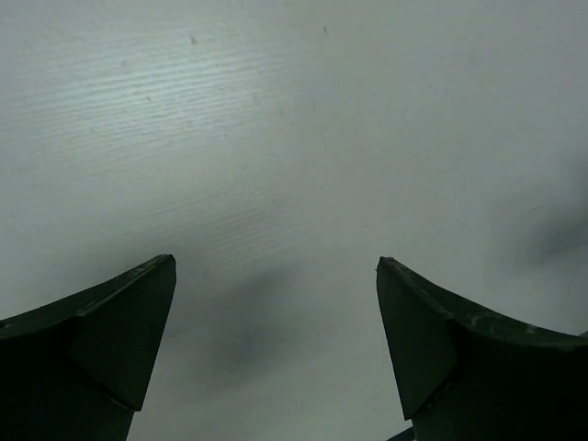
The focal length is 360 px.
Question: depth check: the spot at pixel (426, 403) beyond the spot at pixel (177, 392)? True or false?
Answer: False.

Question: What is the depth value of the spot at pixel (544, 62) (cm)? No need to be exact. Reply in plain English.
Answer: Depth: 31 centimetres.

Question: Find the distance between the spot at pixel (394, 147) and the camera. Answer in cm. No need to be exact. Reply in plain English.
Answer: Close to 28 centimetres.

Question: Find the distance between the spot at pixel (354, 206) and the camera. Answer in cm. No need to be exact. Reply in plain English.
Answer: Around 28 centimetres.

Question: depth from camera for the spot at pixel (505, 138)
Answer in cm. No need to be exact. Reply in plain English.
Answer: The depth is 31 centimetres.

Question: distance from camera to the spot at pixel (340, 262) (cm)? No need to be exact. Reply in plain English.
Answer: About 28 centimetres.

